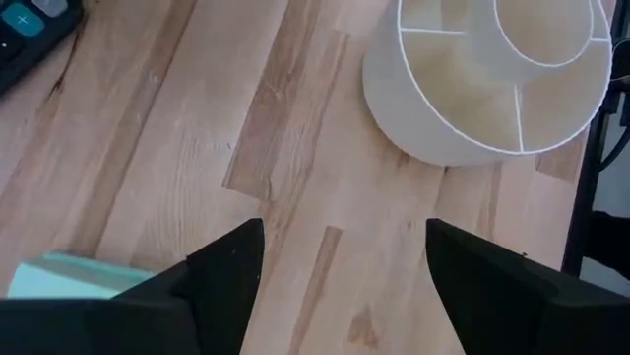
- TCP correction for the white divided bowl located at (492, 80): right: 9.7 centimetres / up: 4.6 centimetres
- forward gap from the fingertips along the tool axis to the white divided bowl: 10.7 centimetres
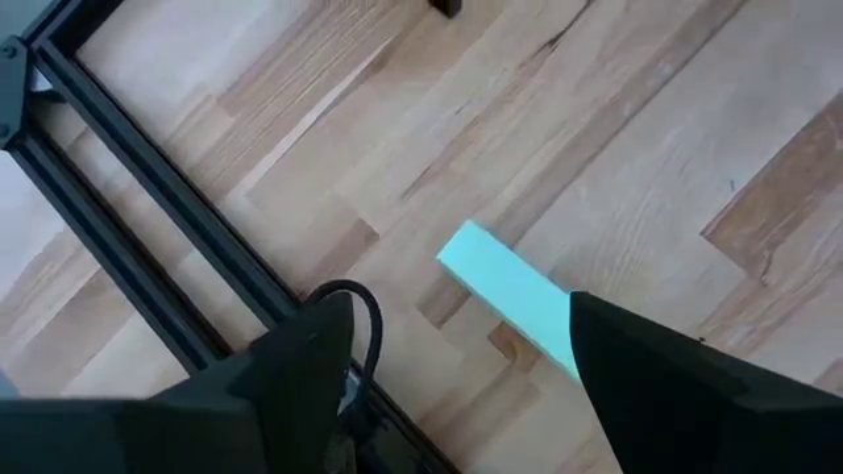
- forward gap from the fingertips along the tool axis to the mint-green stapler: 9.0 centimetres
